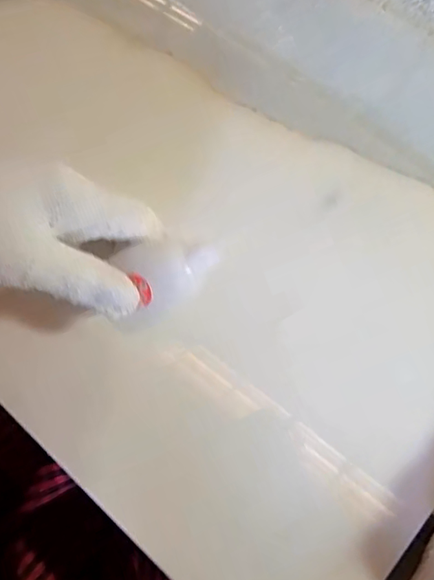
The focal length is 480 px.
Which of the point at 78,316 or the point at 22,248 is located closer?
the point at 22,248

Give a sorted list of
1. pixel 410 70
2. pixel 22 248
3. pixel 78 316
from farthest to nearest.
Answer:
1. pixel 410 70
2. pixel 78 316
3. pixel 22 248

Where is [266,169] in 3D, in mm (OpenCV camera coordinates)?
(36, -88, 348)

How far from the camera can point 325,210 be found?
1.092ft

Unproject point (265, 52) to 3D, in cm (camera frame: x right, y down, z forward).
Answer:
(3.9, -19.2, 38.2)

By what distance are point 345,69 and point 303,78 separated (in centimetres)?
3.5

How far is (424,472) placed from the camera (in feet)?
0.941

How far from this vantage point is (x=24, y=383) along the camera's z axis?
1.056 ft

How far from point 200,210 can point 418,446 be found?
207 mm

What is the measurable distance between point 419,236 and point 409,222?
0.012 meters

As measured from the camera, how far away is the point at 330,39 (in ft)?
1.255

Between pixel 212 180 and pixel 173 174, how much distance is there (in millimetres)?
28

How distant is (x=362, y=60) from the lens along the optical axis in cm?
37.6

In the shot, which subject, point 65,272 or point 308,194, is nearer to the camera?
point 65,272

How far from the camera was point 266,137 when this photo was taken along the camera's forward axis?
1.166ft

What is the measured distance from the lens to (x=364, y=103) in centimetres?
36.5

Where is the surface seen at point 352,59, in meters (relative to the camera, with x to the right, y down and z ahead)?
(0.109, -0.185, 0.376)

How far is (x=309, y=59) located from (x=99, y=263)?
0.248m

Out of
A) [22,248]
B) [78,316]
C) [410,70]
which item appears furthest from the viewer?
[410,70]

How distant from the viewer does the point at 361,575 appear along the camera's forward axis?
27.5 centimetres

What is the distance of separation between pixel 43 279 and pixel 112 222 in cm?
4.5

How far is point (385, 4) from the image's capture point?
394 mm
